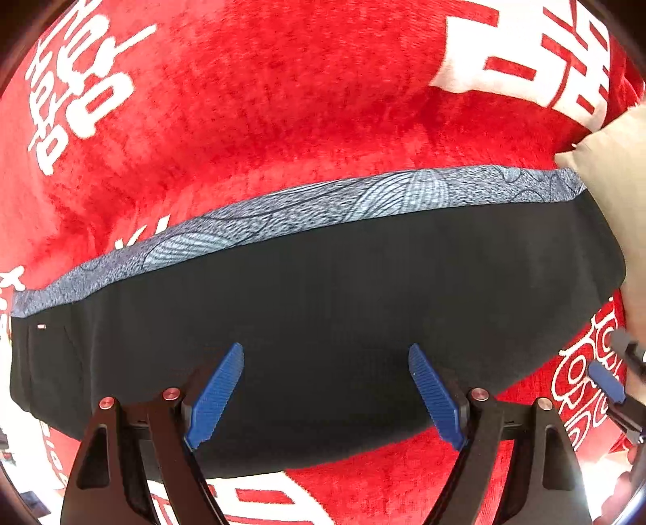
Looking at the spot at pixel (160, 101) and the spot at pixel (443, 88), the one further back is the spot at pixel (443, 88).
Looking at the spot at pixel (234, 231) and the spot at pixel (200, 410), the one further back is the spot at pixel (234, 231).
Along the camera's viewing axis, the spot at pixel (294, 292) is 14 cm out.
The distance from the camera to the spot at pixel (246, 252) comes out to 15 cm.
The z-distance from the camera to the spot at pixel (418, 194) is 15 cm.
